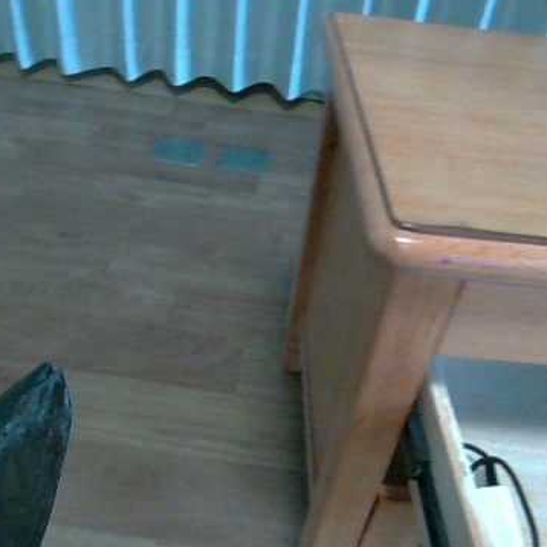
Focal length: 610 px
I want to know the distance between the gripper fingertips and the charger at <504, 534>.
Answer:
319 mm
